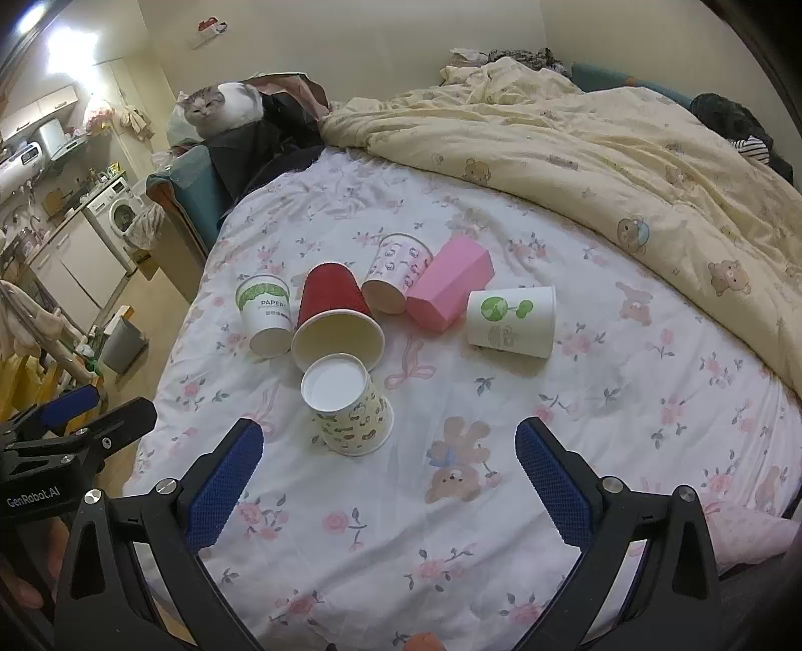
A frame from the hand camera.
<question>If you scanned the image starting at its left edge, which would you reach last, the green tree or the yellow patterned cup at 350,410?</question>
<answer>The green tree</answer>
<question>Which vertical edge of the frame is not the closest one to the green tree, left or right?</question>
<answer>Left</answer>
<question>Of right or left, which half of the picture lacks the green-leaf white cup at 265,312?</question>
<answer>Right</answer>
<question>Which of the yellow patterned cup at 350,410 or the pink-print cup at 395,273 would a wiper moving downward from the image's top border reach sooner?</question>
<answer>The pink-print cup</answer>
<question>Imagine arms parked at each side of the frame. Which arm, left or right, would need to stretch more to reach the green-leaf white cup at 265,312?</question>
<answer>Right</answer>
